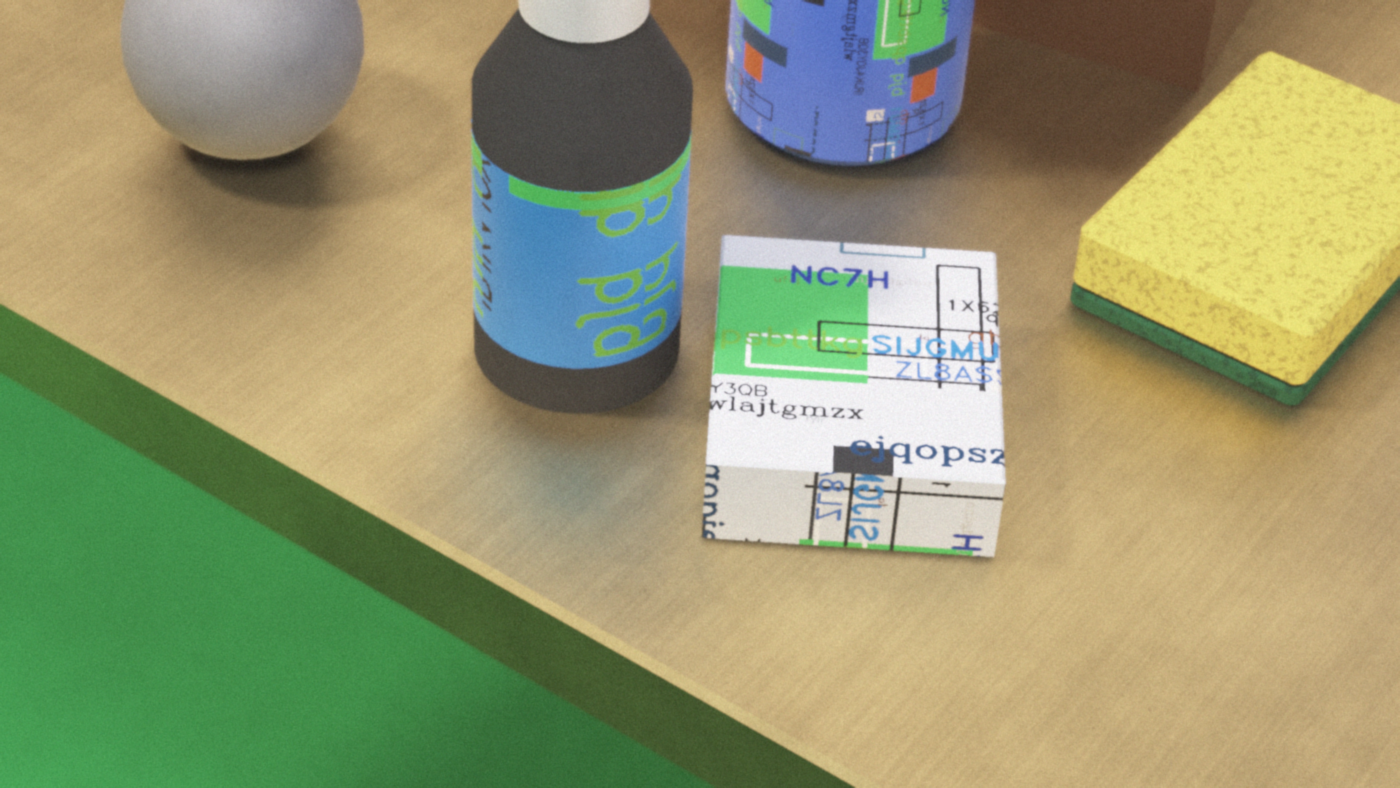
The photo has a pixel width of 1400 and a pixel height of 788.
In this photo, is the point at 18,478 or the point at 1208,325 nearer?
the point at 1208,325

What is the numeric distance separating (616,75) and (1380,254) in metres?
0.210

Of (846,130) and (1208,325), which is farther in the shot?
(846,130)

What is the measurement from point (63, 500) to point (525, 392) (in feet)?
3.196

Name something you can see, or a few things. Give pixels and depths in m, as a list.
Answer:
- box (855, 397): 0.688 m

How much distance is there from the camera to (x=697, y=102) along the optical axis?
816 mm

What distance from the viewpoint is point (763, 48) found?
77.7cm

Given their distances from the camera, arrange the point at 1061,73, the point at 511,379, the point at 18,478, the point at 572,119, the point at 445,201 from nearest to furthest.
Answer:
the point at 572,119, the point at 511,379, the point at 445,201, the point at 1061,73, the point at 18,478

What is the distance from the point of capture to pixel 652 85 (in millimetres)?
668

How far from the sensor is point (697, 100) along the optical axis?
0.817m

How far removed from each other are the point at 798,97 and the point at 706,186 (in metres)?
0.035

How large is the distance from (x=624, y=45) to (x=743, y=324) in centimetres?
8.2

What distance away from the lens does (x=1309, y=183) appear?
0.758 meters

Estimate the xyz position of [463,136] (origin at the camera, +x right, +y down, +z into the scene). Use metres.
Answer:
(-0.065, -0.071, 0.799)

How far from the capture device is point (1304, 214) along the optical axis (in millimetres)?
748

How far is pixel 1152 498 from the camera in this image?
2.310ft

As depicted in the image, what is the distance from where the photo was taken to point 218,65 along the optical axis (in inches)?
29.28

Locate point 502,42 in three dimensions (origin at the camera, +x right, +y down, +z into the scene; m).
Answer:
(-0.046, -0.081, 0.672)
